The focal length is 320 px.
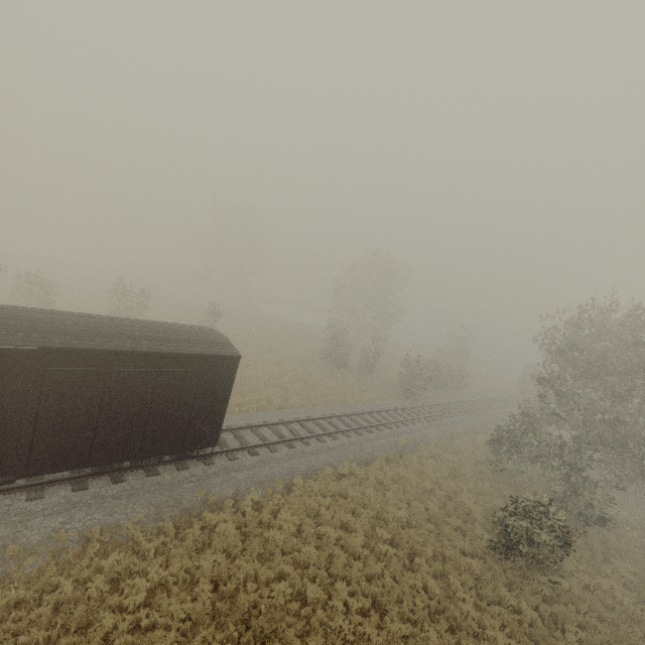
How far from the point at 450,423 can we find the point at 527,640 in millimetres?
17128

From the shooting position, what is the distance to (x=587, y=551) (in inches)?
587

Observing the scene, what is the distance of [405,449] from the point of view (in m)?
19.8

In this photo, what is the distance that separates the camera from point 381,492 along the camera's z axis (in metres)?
14.7

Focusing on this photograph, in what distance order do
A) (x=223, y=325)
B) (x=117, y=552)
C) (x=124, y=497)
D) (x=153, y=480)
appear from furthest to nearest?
(x=223, y=325) → (x=153, y=480) → (x=124, y=497) → (x=117, y=552)

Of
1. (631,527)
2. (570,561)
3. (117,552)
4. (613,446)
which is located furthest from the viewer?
(631,527)

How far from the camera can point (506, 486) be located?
19.0m

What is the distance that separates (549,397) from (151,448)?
58.2ft

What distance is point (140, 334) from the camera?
396 inches

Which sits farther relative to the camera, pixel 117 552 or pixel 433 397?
pixel 433 397

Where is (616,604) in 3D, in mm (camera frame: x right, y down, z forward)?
(11202, 10741, 12297)

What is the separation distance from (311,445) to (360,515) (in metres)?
4.01

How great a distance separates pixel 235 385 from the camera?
2169 cm

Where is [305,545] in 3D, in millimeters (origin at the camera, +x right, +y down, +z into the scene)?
(-564, 7571, 10938)

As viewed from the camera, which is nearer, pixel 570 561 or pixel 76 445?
pixel 76 445

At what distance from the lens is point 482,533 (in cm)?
1376

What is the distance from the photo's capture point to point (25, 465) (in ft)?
27.3

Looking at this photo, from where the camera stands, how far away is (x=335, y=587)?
973cm

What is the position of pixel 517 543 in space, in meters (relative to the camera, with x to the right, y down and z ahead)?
(7.53, 8.54, 12.45)

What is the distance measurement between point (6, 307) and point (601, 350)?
957 inches

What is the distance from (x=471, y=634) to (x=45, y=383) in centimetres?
1375

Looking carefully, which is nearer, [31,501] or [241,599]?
[241,599]
